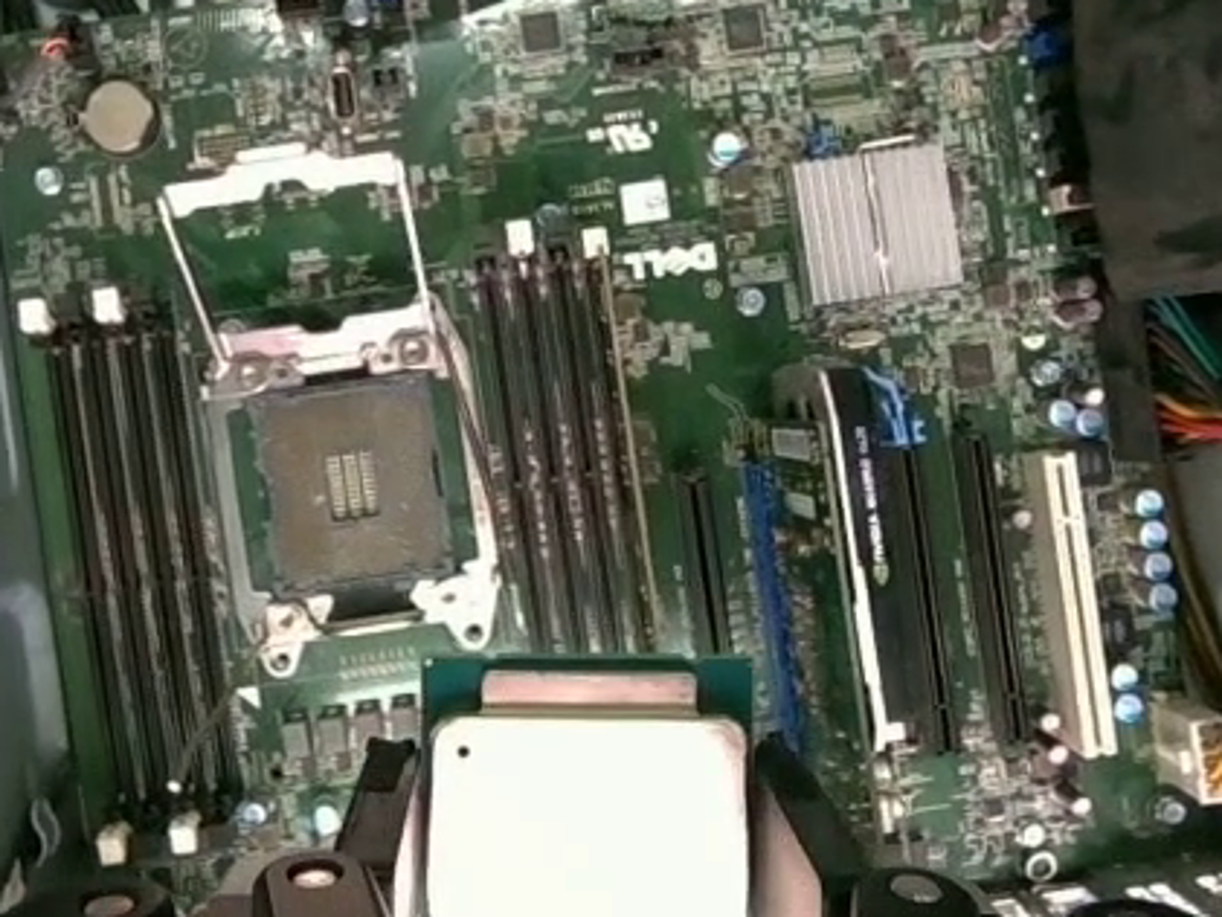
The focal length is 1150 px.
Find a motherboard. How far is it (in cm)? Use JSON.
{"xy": [581, 314], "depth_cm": 32.7}
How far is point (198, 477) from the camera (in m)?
0.329
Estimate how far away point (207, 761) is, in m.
0.327
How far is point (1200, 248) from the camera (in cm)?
26.7
